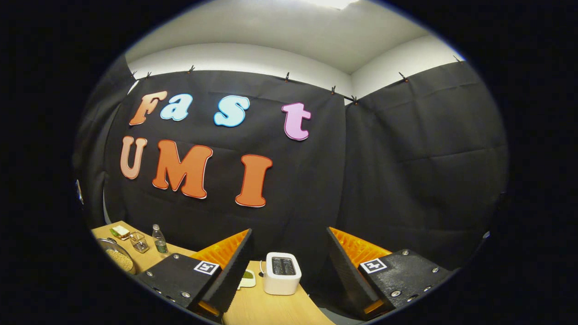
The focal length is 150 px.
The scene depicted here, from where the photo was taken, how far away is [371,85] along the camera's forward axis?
47.80 inches

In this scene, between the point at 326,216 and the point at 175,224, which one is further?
the point at 326,216

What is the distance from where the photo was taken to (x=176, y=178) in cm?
60.9

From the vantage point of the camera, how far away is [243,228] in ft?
2.265

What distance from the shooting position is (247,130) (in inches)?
30.59

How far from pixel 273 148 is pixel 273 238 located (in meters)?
0.580

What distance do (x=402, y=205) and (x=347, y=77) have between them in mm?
1958

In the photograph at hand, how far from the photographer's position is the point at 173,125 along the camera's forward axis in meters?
0.627

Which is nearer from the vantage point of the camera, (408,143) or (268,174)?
(408,143)

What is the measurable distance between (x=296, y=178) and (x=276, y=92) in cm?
64.1

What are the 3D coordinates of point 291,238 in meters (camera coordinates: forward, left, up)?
(0.750, -0.018, -0.503)

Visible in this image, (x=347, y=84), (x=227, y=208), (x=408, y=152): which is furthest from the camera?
(x=347, y=84)

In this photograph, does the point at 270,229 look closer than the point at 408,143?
No

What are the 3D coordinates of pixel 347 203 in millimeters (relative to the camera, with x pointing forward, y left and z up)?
(803, -357, -281)

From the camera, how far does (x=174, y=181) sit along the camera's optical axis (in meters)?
0.600

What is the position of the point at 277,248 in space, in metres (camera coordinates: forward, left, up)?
(0.717, 0.068, -0.565)

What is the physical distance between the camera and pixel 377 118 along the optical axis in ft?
2.430

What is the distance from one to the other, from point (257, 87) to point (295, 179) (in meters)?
0.705

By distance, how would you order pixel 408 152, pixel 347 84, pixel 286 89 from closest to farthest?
pixel 408 152 → pixel 286 89 → pixel 347 84

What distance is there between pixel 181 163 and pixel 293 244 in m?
0.820

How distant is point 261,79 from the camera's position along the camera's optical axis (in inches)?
33.33

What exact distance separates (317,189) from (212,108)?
0.825m

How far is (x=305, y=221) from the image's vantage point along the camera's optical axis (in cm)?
78.5
